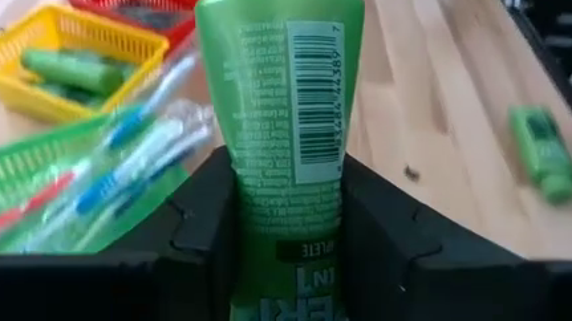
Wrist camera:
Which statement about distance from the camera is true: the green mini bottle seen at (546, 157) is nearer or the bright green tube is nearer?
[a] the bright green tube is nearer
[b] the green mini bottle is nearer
a
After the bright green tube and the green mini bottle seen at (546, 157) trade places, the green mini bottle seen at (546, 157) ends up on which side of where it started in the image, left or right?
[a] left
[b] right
a
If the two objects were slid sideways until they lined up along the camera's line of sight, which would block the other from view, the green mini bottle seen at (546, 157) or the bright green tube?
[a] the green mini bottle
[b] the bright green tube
b
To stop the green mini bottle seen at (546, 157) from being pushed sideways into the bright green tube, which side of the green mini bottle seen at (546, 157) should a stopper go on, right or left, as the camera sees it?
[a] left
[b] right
a
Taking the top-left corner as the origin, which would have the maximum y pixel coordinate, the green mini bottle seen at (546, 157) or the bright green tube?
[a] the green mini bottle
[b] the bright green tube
a
